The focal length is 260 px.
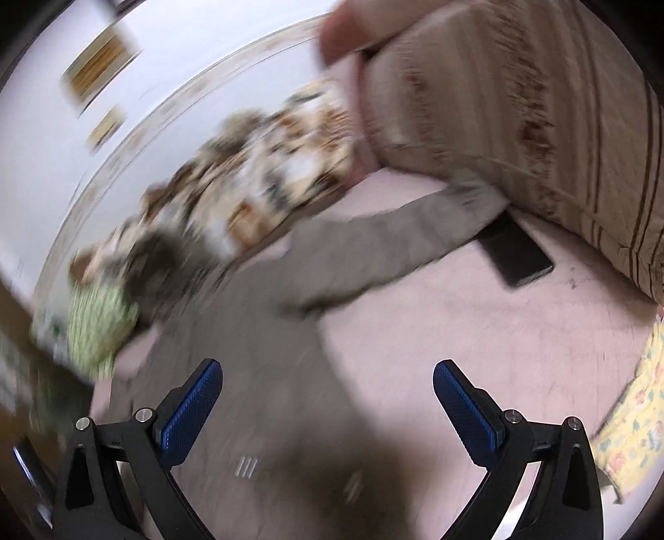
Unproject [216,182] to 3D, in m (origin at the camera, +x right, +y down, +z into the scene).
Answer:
(-0.310, -0.288, 0.620)

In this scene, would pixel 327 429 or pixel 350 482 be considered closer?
pixel 350 482

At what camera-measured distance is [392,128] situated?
505mm

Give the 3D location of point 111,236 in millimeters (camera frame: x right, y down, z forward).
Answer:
(-798, -185, 678)

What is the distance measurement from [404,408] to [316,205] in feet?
1.751

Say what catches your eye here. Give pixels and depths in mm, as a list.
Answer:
- black phone [517, 254]: 261 mm

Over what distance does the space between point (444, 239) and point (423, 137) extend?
0.847 feet

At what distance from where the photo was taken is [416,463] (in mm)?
183

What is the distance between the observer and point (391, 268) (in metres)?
0.352

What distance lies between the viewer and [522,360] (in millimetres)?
188

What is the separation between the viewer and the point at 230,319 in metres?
0.439

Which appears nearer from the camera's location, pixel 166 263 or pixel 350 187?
pixel 166 263

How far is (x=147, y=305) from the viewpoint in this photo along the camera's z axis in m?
0.543

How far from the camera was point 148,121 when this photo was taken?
0.600 m

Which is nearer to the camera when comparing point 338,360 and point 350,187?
point 338,360

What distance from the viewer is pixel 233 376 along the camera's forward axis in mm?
338

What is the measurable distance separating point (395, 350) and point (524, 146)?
0.314 m

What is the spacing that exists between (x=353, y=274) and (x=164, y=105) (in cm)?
90.8
